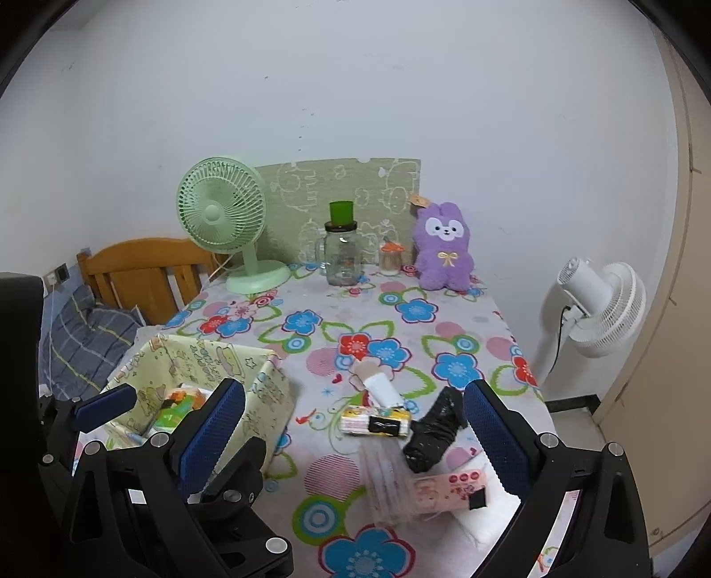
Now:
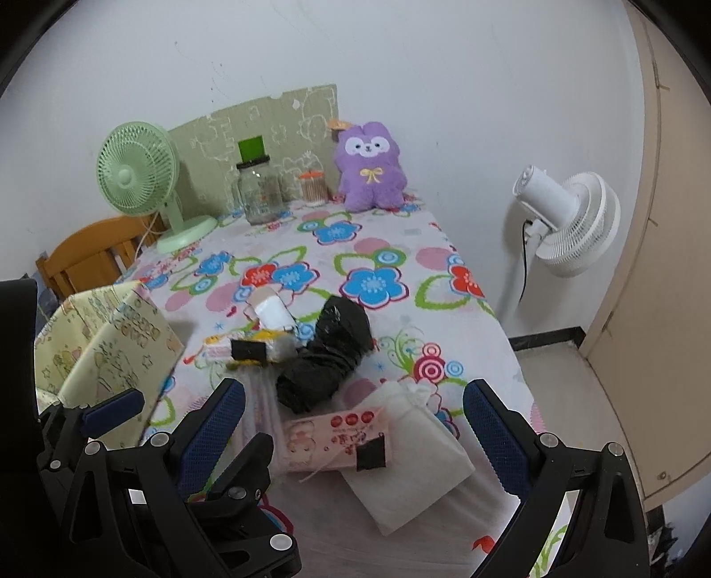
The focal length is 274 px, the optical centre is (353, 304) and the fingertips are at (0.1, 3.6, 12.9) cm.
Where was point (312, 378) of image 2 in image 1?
[433, 448]
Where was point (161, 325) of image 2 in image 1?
[285, 390]
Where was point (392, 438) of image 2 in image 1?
[489, 488]
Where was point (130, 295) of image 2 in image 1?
[266, 365]
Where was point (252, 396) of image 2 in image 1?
[386, 461]
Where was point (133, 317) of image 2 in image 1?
[270, 386]
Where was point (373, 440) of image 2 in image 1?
[478, 490]
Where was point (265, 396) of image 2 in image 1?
[394, 460]
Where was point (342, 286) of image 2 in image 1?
[433, 368]
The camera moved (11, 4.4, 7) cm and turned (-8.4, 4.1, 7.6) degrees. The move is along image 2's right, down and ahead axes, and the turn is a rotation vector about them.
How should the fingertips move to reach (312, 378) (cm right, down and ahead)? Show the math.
In image 1: (433, 448)
Lens distortion: too large to triangulate
Depth by eye ≈ 19.7 cm
Right of the camera ≈ -3.1 cm
Down from the camera ≈ 5.5 cm
Offset = (right, down, depth) - fingertips = (-3.1, 5.5, 19.7) - (0.1, 3.6, 12.9) = (-3.2, 1.9, 6.8) cm
Between the fingers? no
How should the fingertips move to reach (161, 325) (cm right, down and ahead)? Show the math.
In image 1: (285, 390)
Lens distortion: too large to triangulate
Depth by eye ≈ 23.4 cm
Right of the camera ≈ -19.9 cm
Down from the camera ≈ 2.1 cm
Offset = (right, down, depth) - fingertips = (-19.9, 2.1, 23.4) - (0.1, 3.6, 12.9) = (-20.0, -1.5, 10.5) cm
Between the fingers? no
